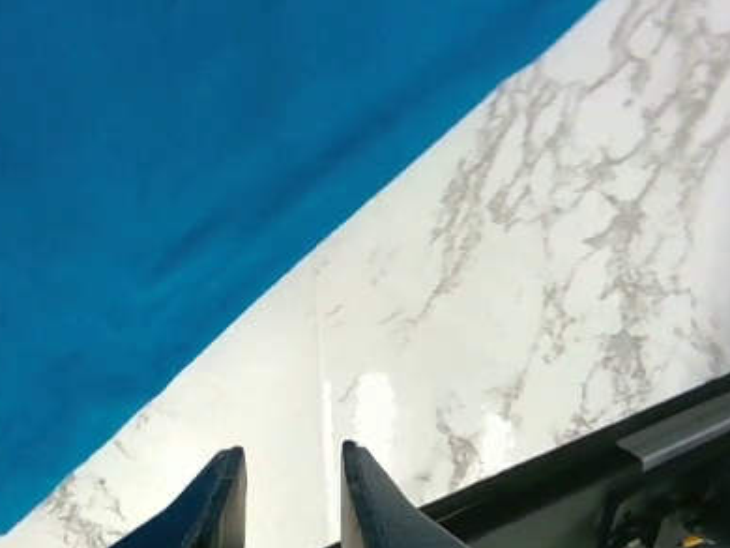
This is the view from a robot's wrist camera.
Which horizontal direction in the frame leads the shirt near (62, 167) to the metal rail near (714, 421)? right
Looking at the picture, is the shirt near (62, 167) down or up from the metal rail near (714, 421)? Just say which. up
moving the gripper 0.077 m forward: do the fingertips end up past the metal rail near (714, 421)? no
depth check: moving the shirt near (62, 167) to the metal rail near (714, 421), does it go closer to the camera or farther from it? farther
